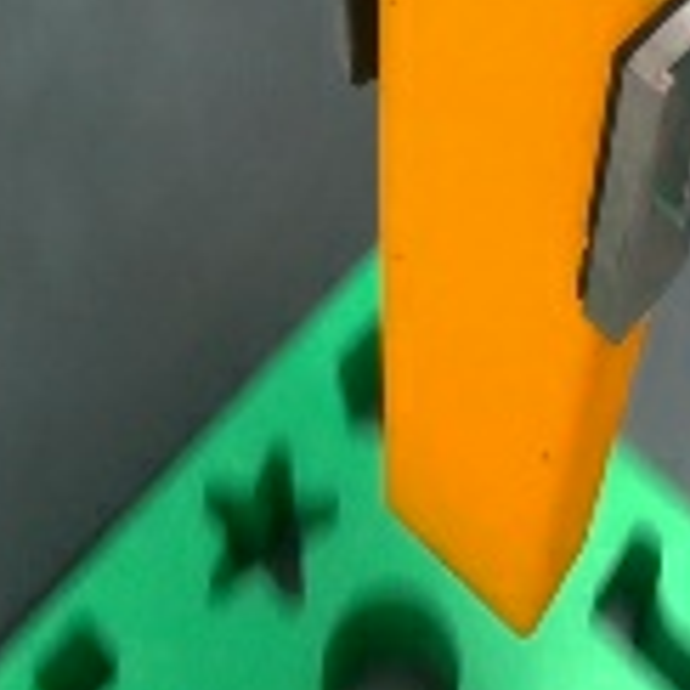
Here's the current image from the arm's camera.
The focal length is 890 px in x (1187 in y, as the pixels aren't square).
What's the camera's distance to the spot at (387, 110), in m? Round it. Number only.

0.16

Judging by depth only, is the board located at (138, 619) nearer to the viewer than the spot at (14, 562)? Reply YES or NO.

YES

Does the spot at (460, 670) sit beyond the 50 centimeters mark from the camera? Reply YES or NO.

NO

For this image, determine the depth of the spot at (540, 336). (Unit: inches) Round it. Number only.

6

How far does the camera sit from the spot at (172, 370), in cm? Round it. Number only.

43

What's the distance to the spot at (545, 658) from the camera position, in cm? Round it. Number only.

33

